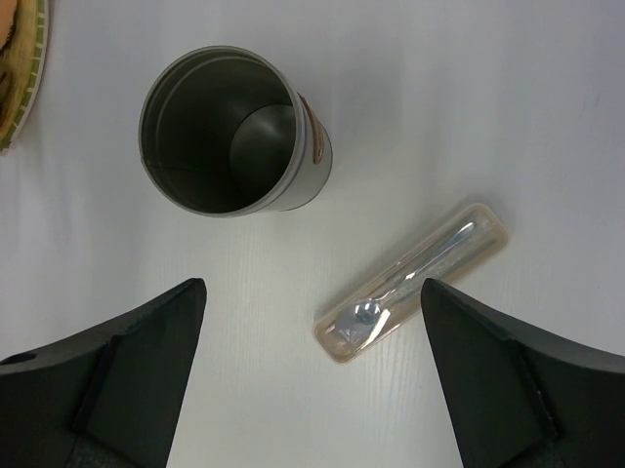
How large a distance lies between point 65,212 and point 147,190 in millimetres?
108

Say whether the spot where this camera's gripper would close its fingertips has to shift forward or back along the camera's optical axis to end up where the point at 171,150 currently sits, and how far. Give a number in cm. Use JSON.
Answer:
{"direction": "forward", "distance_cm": 12.7}

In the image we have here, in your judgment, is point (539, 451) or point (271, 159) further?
point (271, 159)

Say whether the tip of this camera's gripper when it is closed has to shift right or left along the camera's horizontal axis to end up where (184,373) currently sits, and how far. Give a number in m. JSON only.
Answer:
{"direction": "left", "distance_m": 0.043}

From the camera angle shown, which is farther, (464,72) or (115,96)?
(115,96)

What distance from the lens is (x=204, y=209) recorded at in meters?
0.258

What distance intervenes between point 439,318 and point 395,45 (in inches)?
12.21

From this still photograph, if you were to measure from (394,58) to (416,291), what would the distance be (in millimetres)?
221

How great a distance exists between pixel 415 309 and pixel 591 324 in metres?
0.161

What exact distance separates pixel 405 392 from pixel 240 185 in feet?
0.882

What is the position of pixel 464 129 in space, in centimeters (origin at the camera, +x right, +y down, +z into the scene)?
(13.7, -10.1, 35.2)

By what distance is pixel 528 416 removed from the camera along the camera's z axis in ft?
0.247

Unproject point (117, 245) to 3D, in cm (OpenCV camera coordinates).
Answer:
(-22.2, 0.8, 42.5)

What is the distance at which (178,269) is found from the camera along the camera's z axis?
0.415 metres

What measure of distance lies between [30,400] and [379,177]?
0.339m

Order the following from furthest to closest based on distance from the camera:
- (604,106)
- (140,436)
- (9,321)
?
(9,321), (604,106), (140,436)

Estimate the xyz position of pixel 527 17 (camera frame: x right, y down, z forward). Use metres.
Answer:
(0.187, -0.196, 0.335)

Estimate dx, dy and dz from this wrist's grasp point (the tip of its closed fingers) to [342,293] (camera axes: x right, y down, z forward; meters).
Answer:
(0.028, 0.037, 0.238)

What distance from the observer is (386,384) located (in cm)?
38.8

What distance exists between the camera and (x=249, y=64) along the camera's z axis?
9.77 inches

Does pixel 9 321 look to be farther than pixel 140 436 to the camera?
Yes

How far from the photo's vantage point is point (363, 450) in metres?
0.399

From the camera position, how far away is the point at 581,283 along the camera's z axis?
0.348 m

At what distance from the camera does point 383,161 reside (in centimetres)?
36.8

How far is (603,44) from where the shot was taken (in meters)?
0.327

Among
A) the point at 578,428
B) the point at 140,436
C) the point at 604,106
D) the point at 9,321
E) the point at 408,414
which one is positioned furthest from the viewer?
the point at 9,321

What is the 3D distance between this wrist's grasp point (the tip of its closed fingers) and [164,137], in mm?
182
